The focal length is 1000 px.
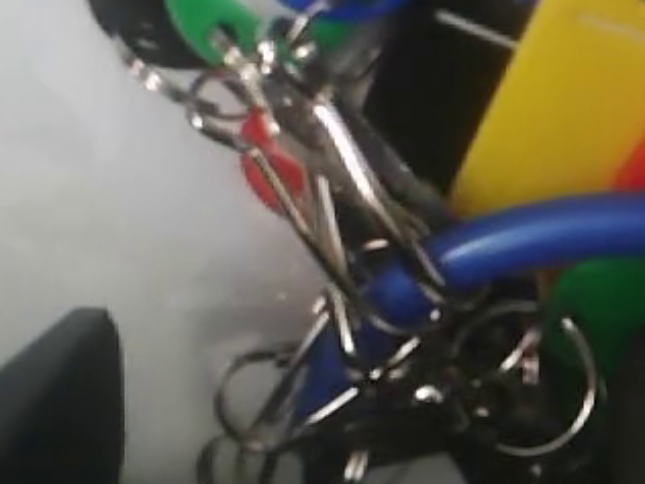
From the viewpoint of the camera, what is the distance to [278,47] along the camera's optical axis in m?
0.11

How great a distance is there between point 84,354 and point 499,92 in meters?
0.05

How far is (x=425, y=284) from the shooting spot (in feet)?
0.35

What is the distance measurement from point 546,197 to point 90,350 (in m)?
0.05

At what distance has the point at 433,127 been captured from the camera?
0.11m

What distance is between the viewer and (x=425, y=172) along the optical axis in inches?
4.50

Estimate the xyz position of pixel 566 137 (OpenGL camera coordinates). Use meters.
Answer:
(0.026, 0.011, -0.105)

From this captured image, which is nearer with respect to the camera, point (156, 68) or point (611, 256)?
point (611, 256)

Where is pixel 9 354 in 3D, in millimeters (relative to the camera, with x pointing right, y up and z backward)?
(-44, -16, -149)

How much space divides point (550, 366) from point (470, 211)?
0.02 meters

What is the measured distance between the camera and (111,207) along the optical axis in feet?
0.44

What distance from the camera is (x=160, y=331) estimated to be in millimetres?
143

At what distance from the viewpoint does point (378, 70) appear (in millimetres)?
111

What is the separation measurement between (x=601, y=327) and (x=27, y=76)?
0.250 feet

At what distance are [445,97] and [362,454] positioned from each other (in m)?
0.04

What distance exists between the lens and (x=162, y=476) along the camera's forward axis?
15.6cm

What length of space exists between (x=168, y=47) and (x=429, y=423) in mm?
54

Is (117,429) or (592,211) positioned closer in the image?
(592,211)

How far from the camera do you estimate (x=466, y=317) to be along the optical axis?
0.11 metres

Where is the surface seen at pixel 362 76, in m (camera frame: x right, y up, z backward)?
(0.004, 0.019, -0.112)
